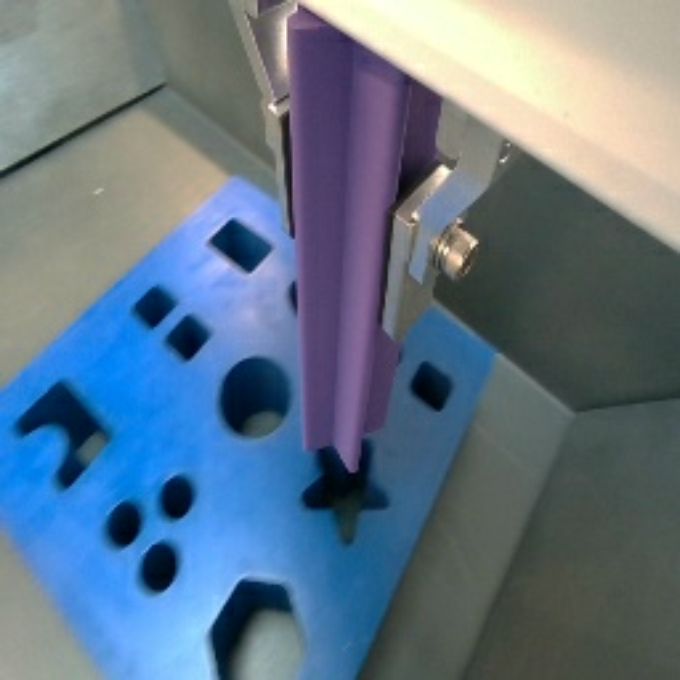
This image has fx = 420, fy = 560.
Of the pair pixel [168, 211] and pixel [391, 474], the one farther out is pixel [168, 211].
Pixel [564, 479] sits 263 millimetres from the camera.
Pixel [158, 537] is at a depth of 204 millimetres.
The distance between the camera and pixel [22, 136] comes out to 419 millimetres.
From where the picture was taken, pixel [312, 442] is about 198 millimetres away.
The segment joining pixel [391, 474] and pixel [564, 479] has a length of 124 millimetres.
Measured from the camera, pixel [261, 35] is 119 millimetres away.
